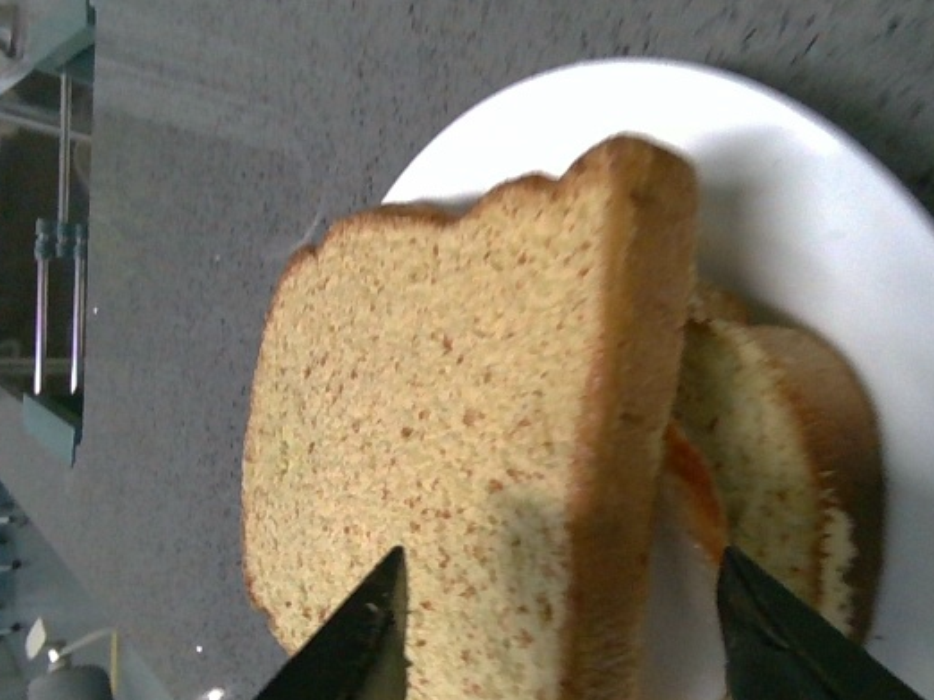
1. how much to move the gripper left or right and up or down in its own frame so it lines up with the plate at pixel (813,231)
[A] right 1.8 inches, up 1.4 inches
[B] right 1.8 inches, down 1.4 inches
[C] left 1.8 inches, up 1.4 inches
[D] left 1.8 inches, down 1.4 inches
A
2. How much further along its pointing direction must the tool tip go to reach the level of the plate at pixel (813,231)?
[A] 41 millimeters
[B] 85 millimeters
A
